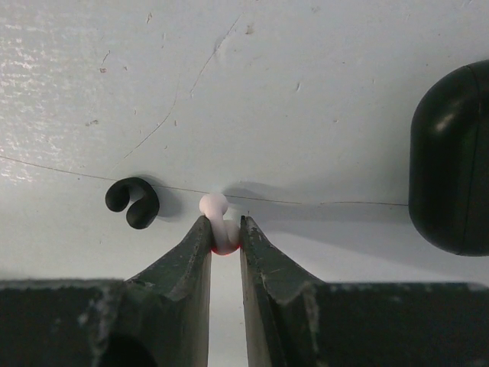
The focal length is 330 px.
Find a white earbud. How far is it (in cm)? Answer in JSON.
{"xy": [214, 204], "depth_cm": 15.0}
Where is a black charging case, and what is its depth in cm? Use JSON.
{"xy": [480, 124], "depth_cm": 9.1}
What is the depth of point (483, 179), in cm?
9.7
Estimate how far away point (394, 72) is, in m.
0.110
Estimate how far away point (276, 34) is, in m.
0.113
